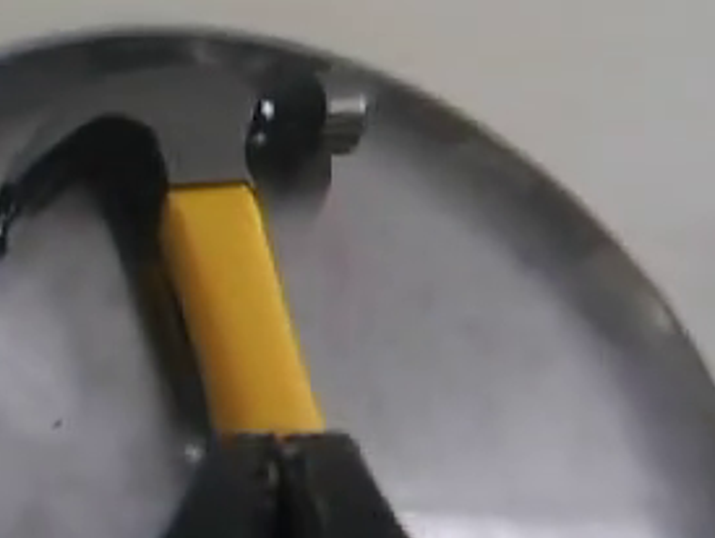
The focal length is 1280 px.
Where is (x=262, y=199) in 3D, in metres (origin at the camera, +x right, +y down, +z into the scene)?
(-0.026, -0.019, 0.349)

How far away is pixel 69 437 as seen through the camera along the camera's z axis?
11.59 inches

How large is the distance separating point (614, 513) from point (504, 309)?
0.060 metres

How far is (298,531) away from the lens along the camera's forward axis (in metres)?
0.097

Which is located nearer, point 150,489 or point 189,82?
point 150,489

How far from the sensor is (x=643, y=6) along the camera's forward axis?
1.495ft

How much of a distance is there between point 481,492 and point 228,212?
94mm

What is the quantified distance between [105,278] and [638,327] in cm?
14.8

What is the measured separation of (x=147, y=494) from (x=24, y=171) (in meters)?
0.085

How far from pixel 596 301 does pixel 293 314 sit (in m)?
0.090

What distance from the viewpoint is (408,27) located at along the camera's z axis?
408 millimetres

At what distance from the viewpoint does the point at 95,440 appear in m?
0.296

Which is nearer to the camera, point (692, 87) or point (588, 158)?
point (588, 158)

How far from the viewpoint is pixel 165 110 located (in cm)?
33.2

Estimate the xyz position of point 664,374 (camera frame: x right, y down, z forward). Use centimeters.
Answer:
(8.3, 2.8, 35.9)

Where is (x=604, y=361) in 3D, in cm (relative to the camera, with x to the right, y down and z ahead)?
(6.7, 2.5, 36.0)

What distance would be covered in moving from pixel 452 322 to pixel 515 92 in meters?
0.095

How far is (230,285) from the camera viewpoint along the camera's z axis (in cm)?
30.4

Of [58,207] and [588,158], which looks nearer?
[58,207]

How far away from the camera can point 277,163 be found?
357 millimetres

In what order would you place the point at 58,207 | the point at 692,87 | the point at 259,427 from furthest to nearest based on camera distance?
the point at 692,87
the point at 58,207
the point at 259,427

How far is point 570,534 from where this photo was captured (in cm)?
33.1

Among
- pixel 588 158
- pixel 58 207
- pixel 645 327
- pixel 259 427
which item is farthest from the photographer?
pixel 588 158
